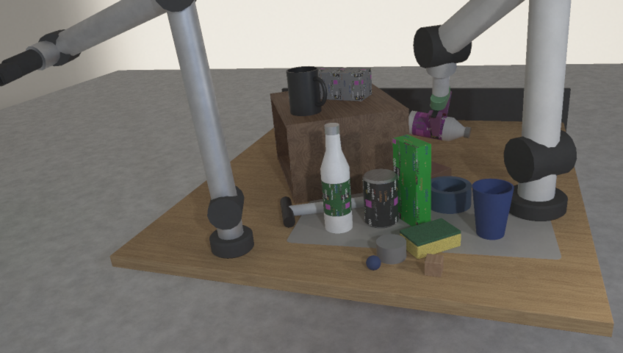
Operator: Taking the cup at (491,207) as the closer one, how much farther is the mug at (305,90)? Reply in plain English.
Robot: Seen from the camera, the mug at (305,90) lies further off than the cup at (491,207) by about 0.23 metres.
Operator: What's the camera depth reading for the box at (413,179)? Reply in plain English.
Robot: The box at (413,179) has a depth from the camera of 1.08 metres.
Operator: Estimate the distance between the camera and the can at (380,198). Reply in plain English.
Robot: The can at (380,198) sits 1.10 metres from the camera.
